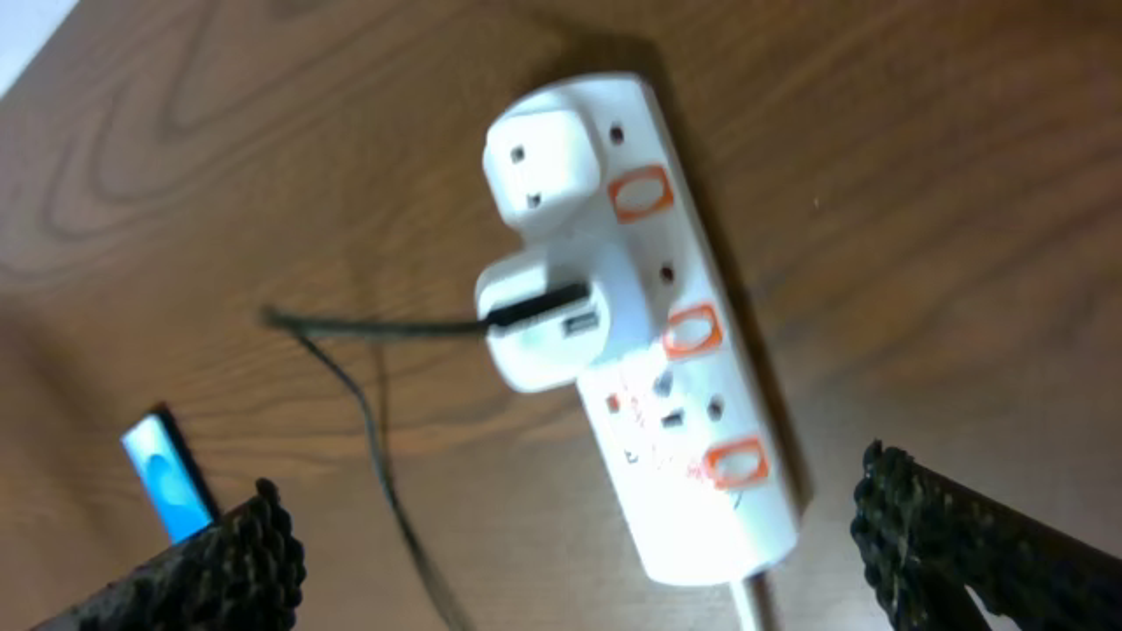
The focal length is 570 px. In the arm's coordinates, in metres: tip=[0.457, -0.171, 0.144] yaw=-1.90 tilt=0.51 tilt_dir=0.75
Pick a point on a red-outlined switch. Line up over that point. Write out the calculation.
Red-outlined switch: at (696, 330)
Going straight down, the gripper lands at: (715, 344)
Error right in the image ≈ -0.007 m
Error up in the image ≈ 0.005 m
Image right, in the arm's axes = (cos(yaw), sin(yaw)) = (cos(-1.90), sin(-1.90)) = (-0.323, -0.946)
Image up, in the arm's axes = (-sin(yaw), cos(yaw)) = (0.946, -0.323)
Move = error right * image right + error up * image up = -0.007 * (-0.323, -0.946) + 0.005 * (0.946, -0.323) = (0.007, 0.005) m
Goal = tip + move = (0.457, -0.171) + (0.007, 0.005) = (0.464, -0.166) m
Distance to move = sqrt(0.007^2 + 0.005^2) = 0.009 m
Lined up already (within 0.02 m)? 0.009 < 0.02, so yes
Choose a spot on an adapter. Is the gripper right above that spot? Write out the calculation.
Adapter: at (546, 330)
Going straight down, the gripper lands at: (715, 344)
Error right in the image ≈ -0.052 m
Error up in the image ≈ 0.008 m
Image right, in the arm's axes = (cos(yaw), sin(yaw)) = (cos(-1.90), sin(-1.90)) = (-0.323, -0.946)
Image up, in the arm's axes = (-sin(yaw), cos(yaw)) = (0.946, -0.323)
Move = error right * image right + error up * image up = -0.052 * (-0.323, -0.946) + 0.008 * (0.946, -0.323) = (0.024, 0.047) m
Goal = tip + move = (0.457, -0.171) + (0.024, 0.047) = (0.481, -0.124) m
Distance to move = sqrt(0.024^2 + 0.047^2) = 0.053 m
Lined up (within 0.02 m)? 0.053 >= 0.02, so no
